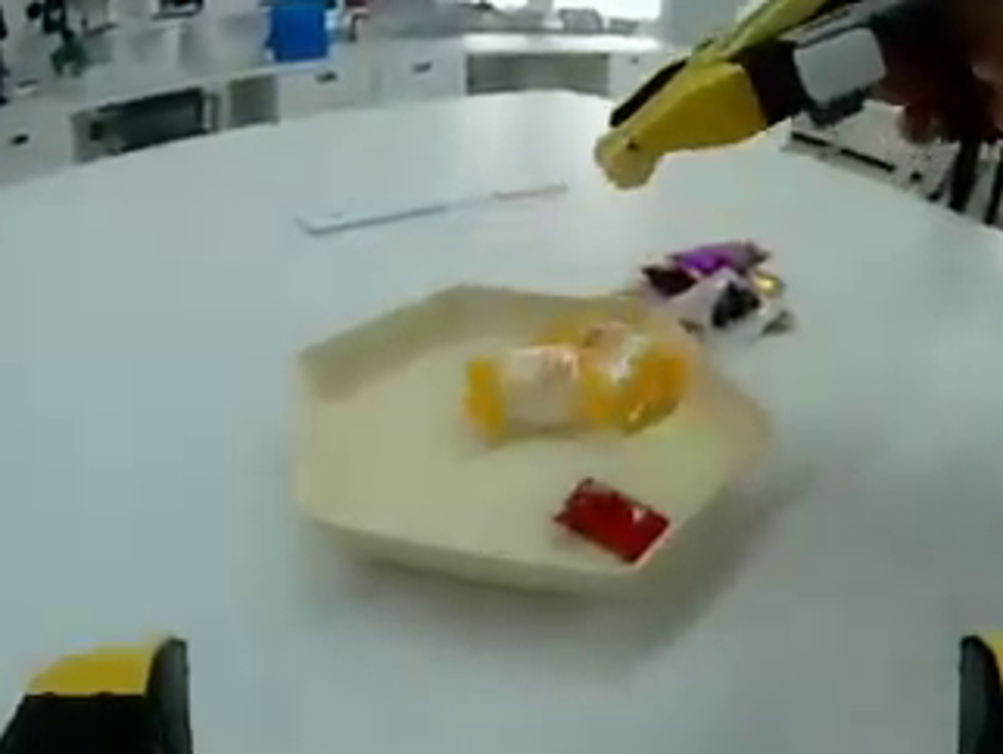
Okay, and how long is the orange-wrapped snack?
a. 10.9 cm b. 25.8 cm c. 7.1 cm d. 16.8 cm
a
